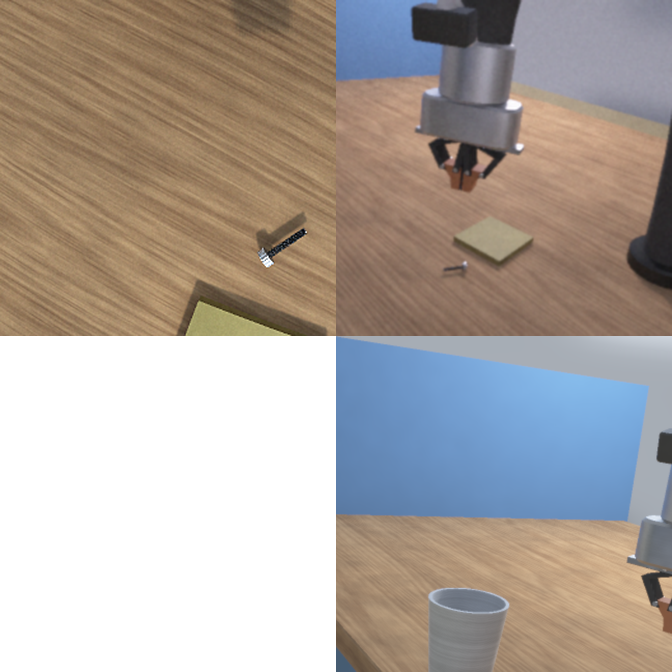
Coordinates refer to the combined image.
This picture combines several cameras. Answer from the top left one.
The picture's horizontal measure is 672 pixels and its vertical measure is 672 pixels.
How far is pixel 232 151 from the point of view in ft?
0.81

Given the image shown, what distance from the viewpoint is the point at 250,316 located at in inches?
9.94

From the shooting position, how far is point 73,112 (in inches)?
10.44

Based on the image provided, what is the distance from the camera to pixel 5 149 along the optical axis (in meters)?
0.28

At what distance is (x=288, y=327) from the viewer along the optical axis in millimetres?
251

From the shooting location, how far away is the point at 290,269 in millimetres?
248

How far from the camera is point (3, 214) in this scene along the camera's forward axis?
281 mm

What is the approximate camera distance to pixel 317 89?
9.30 inches
